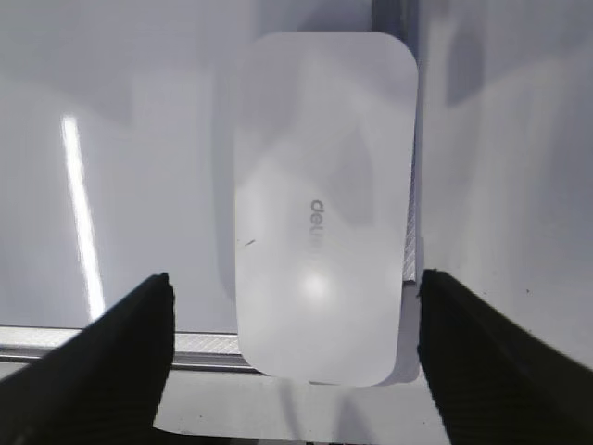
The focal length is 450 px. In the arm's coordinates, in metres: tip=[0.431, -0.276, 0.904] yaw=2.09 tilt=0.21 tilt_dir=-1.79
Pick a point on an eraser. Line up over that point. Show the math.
Eraser: pixel (320, 205)
Going straight down, the gripper lands at: (310, 245)
Error right in the picture ≈ 0.003 m
Error up in the picture ≈ 0.014 m
Picture right, in the arm's axes = (cos(yaw), sin(yaw)) = (cos(2.09), sin(2.09)) = (-0.496, 0.868)
Picture up, in the arm's axes = (-sin(yaw), cos(yaw)) = (-0.868, -0.496)
Move = error right * picture right + error up * picture up = 0.003 * (-0.496, 0.868) + 0.014 * (-0.868, -0.496) = (-0.014, -0.004) m
Goal = tip + move = (0.431, -0.276) + (-0.014, -0.004) = (0.417, -0.280) m
Length of the move = sqrt((-0.014)^2 + (-0.004)^2) = 0.015 m
Already lined up (within 0.02 m)? 0.015 < 0.02, so yes
